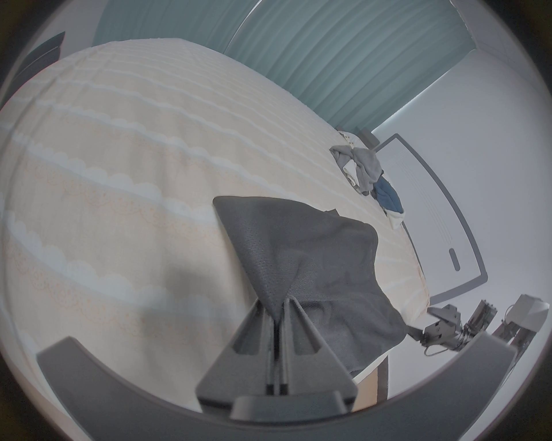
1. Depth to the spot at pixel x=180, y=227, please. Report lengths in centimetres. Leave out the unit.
10.7
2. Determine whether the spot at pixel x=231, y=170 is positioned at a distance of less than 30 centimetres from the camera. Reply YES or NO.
YES
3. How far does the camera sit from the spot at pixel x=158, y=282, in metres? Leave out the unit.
0.079
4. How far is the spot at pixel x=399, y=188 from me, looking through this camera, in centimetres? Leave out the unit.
100.8
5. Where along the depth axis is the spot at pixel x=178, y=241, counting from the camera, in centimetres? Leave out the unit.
10.1
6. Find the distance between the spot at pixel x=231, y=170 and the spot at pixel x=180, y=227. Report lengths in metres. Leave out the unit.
0.093
